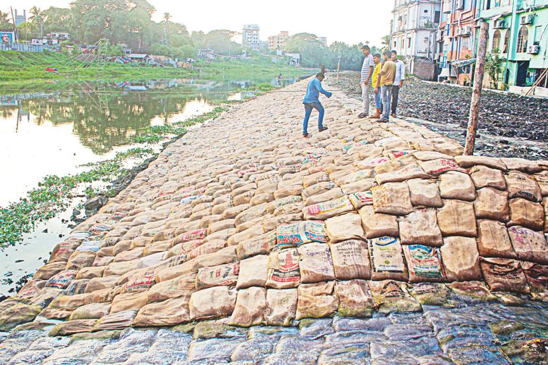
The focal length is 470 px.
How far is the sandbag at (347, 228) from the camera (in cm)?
440.2
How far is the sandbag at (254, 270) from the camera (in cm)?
423.6
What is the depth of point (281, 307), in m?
3.824
